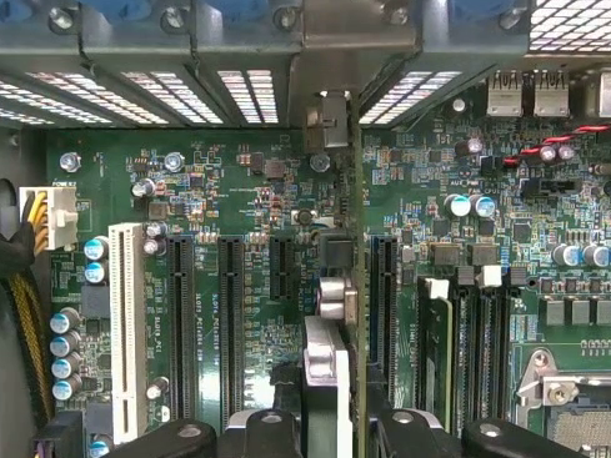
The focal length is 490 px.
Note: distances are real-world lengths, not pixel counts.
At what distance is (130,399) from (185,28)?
0.15 meters

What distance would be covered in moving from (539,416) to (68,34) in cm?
21.8

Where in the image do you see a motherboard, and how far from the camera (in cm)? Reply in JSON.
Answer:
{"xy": [250, 199], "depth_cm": 19.9}

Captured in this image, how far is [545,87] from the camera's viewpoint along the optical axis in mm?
183

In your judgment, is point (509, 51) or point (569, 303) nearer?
point (509, 51)

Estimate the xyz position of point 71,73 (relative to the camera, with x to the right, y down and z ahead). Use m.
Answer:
(-0.050, -0.033, 0.102)

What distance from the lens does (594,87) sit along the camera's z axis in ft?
0.57

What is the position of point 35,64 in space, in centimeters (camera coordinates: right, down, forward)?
(-5.4, -3.3, 9.5)

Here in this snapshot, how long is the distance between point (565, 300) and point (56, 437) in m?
0.21

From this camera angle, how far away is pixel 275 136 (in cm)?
19.7

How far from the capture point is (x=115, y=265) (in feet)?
0.61

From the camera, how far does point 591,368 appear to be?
0.681 ft

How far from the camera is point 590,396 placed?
207 millimetres

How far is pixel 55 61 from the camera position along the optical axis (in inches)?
3.69

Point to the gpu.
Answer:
(331, 325)

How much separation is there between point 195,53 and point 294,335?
0.448ft

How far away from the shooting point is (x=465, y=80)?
0.374 ft

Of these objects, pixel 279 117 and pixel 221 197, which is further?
pixel 221 197

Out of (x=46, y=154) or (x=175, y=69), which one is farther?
(x=46, y=154)
